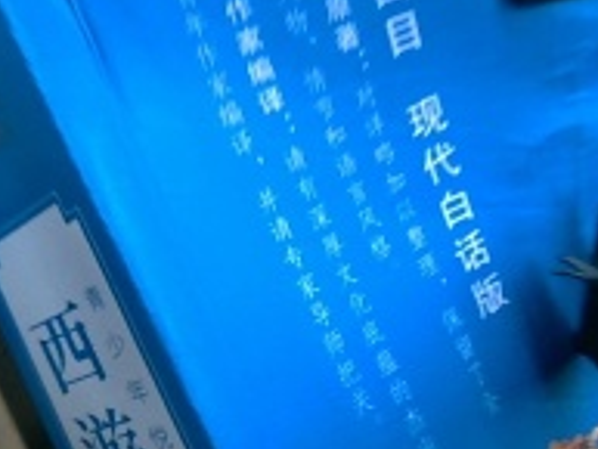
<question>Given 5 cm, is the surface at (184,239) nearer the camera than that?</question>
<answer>no</answer>
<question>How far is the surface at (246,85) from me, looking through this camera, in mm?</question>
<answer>88 mm</answer>
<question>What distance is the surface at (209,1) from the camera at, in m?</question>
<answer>0.085 m</answer>
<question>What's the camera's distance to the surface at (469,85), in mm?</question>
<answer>102 mm</answer>
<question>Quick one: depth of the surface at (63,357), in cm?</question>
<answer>9.5 cm</answer>
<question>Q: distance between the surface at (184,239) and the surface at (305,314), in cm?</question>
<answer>2.1 cm</answer>
